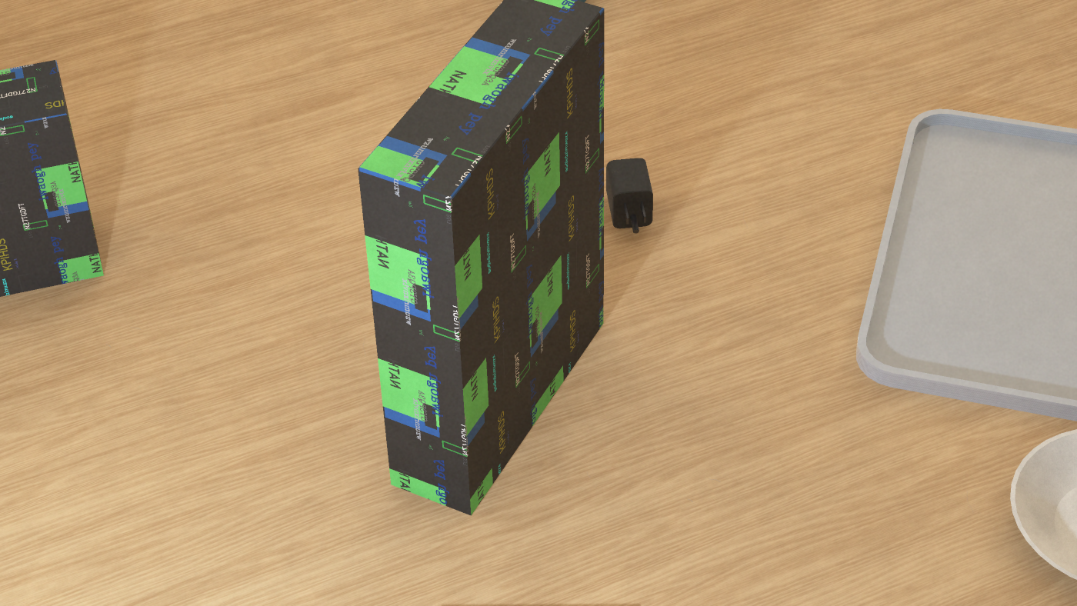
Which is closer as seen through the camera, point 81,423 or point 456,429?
point 456,429

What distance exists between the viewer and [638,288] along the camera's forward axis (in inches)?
61.39

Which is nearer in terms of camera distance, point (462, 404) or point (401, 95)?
point (462, 404)

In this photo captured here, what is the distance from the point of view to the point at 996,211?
160.8cm

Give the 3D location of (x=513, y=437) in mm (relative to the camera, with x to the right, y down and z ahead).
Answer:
(-17, 91, 1435)

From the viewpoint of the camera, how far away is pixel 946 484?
1420 mm

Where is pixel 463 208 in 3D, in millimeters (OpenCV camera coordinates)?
(-43, -55, 1233)

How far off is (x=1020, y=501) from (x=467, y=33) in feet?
2.144

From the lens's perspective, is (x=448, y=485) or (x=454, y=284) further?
(x=448, y=485)

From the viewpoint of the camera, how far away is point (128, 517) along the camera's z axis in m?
1.413

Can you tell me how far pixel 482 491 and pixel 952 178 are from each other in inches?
18.68

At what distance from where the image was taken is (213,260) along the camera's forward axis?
1.590 m

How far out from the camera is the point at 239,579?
1374 millimetres

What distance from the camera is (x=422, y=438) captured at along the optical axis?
1376 millimetres

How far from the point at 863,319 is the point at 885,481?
140 millimetres

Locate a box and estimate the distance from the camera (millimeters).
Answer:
(488, 245), 1285 millimeters

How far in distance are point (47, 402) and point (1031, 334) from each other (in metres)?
0.697

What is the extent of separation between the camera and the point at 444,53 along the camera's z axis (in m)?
1.765
